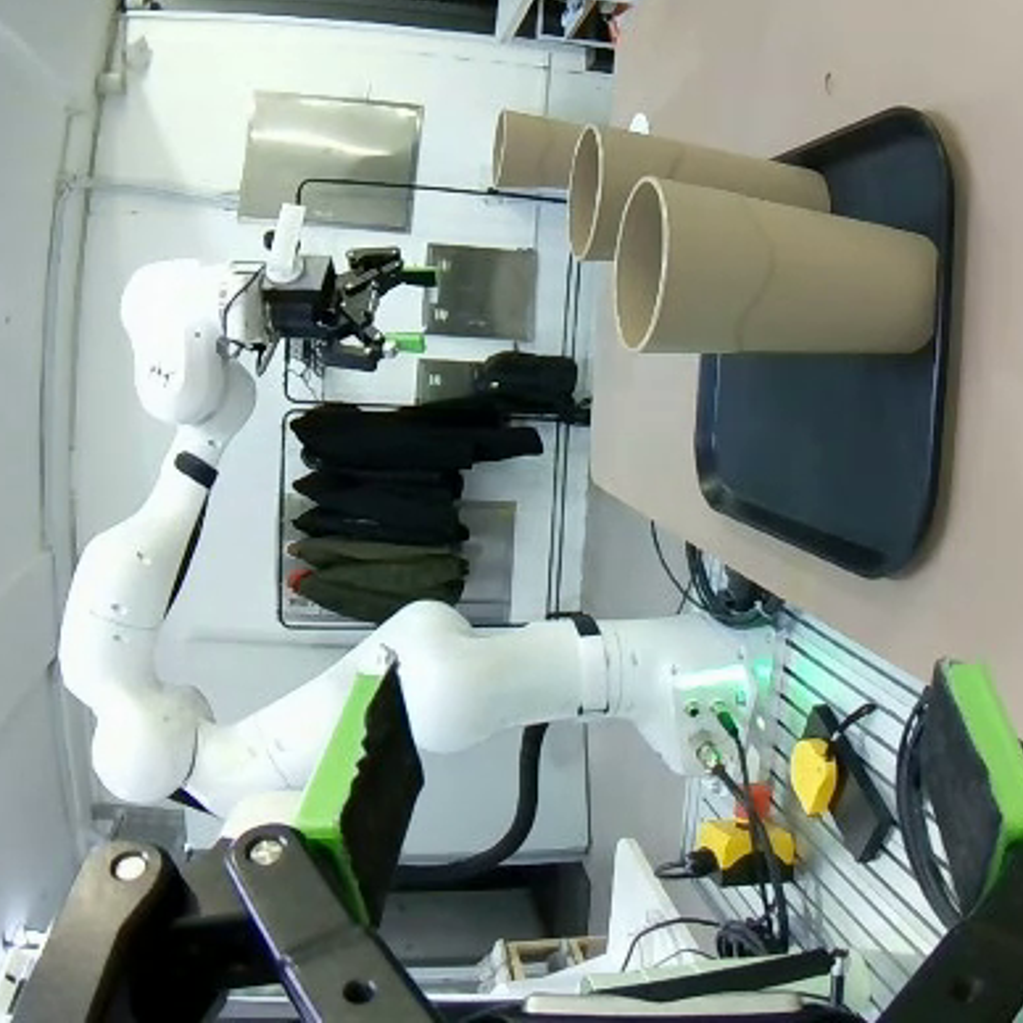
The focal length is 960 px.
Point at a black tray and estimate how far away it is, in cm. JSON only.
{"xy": [816, 444], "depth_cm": 61.5}
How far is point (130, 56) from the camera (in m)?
3.813
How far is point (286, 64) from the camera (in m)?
3.996
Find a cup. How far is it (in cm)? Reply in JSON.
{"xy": [723, 272], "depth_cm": 43.2}
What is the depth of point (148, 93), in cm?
385.0
